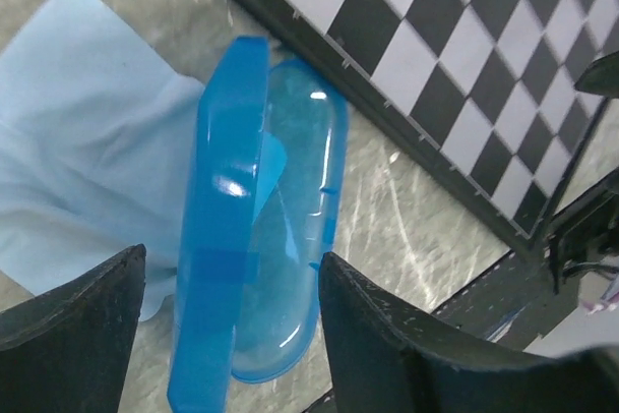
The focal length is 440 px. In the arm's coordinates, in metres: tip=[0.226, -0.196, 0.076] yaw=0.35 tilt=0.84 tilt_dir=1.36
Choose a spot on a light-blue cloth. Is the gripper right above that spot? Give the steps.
Light-blue cloth: pixel (48, 182)
Where the gripper would land: (230, 257)
Gap right in the picture ≈ -0.049 m
Gap up in the picture ≈ 0.020 m
Picture right, in the arm's axes = (cos(yaw), sin(yaw)) = (cos(0.35), sin(0.35)) = (0.939, 0.343)
Picture up, in the arm's axes = (-sin(yaw), cos(yaw)) = (-0.343, 0.939)
Move = gap right · picture right + gap up · picture up = -0.049 · (0.939, 0.343) + 0.020 · (-0.343, 0.939) = (-0.053, 0.002) m
Goal = tip + move = (0.226, -0.196) + (-0.053, 0.002) = (0.173, -0.194) m
Length of the move = √((-0.053)² + 0.002²) = 0.053 m
Lined up (within 0.02 m)? 0.053 ≥ 0.02, so no
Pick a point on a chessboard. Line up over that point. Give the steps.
Chessboard: pixel (454, 45)
Where the gripper would land: (230, 257)
Gap right in the picture ≈ 0.161 m
Gap up in the picture ≈ 0.087 m
Picture right, in the arm's axes = (cos(yaw), sin(yaw)) = (cos(0.35), sin(0.35)) = (0.939, 0.343)
Picture up, in the arm's axes = (-sin(yaw), cos(yaw)) = (-0.343, 0.939)
Move = gap right · picture right + gap up · picture up = 0.161 · (0.939, 0.343) + 0.087 · (-0.343, 0.939) = (0.121, 0.137) m
Goal = tip + move = (0.226, -0.196) + (0.121, 0.137) = (0.347, -0.059) m
Length of the move = √(0.121² + 0.137²) = 0.183 m
Lined up to begin with (within 0.02 m)? 0.183 ≥ 0.02, so no
